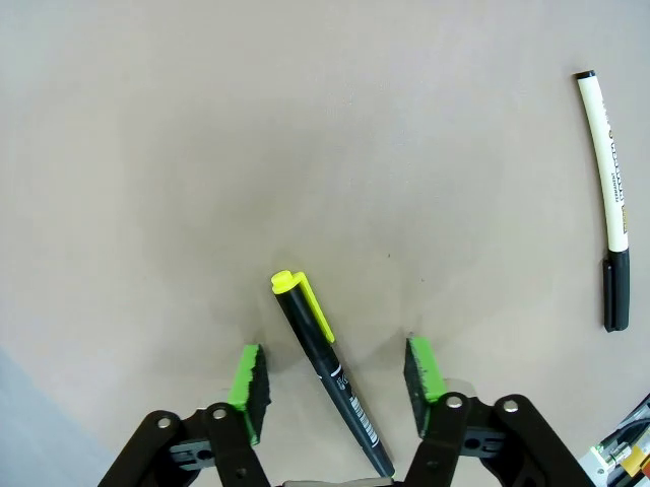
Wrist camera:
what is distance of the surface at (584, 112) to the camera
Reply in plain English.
The surface at (584, 112) lies at roughly 13.0 cm from the camera.

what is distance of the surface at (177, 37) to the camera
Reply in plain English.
The surface at (177, 37) lies at roughly 11.9 cm from the camera.

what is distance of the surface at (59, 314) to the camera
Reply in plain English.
The surface at (59, 314) lies at roughly 15.0 cm from the camera.

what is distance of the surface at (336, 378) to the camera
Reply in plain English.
The surface at (336, 378) lies at roughly 14.9 cm from the camera.

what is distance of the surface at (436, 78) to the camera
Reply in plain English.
The surface at (436, 78) lies at roughly 12.7 cm from the camera.

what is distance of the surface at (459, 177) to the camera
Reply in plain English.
The surface at (459, 177) lies at roughly 13.8 cm from the camera.

